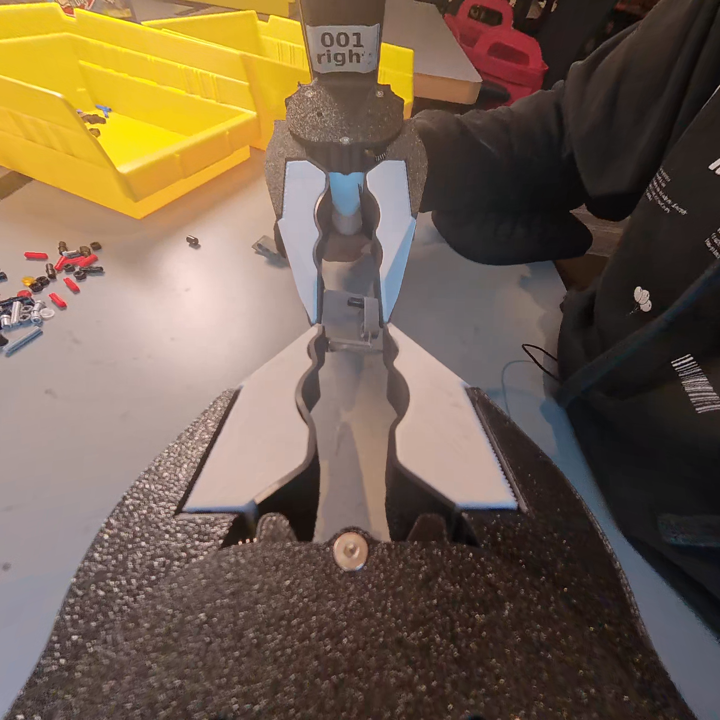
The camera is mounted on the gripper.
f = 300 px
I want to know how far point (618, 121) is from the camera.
255 millimetres
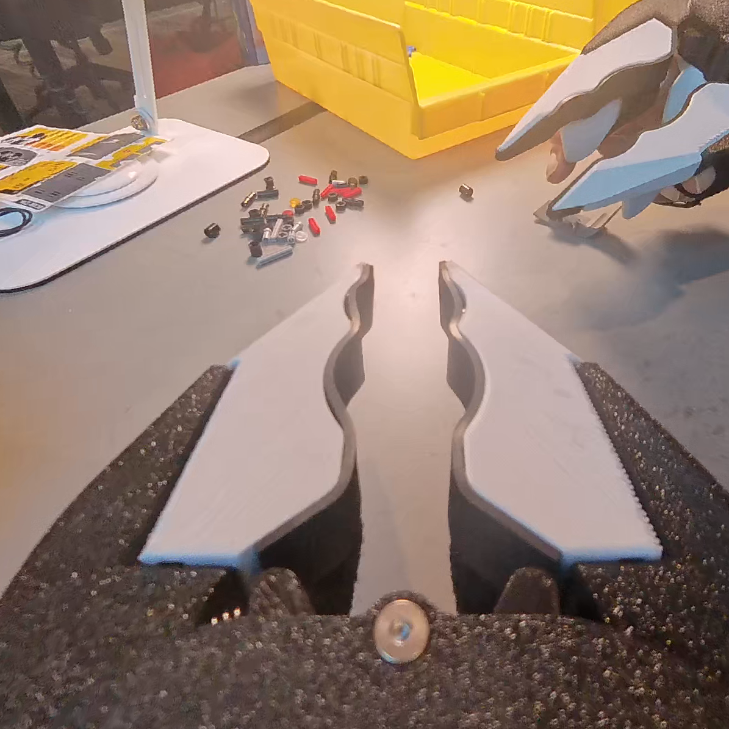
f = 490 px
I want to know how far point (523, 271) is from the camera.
291 millimetres
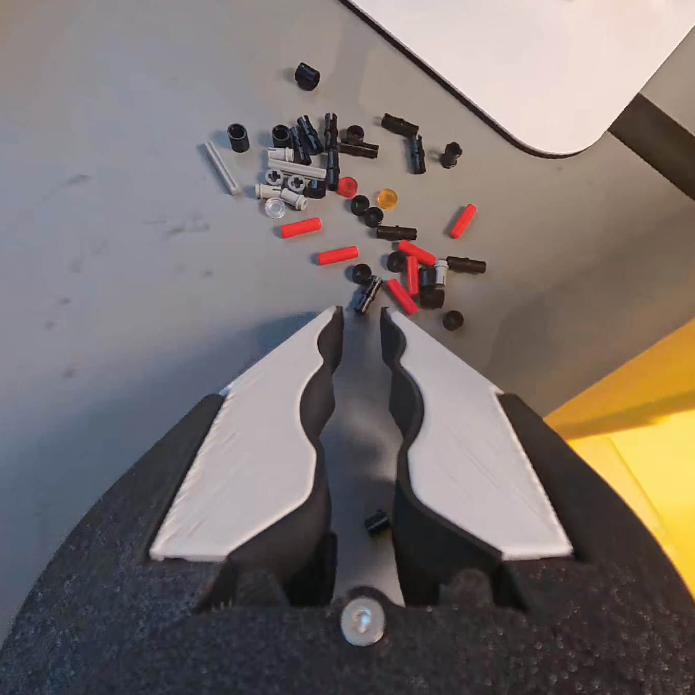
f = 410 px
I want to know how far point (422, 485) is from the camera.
73 millimetres
